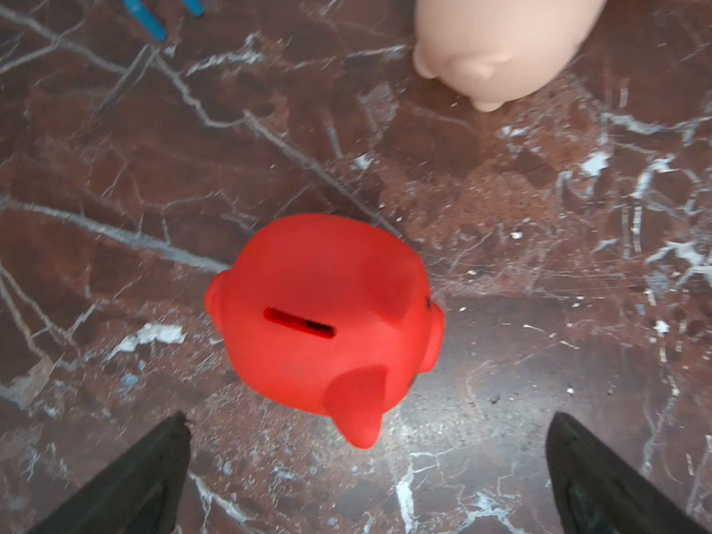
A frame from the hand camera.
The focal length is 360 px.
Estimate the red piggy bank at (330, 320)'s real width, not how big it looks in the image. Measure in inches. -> 4.0 inches
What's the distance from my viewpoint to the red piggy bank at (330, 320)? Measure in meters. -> 0.157 meters
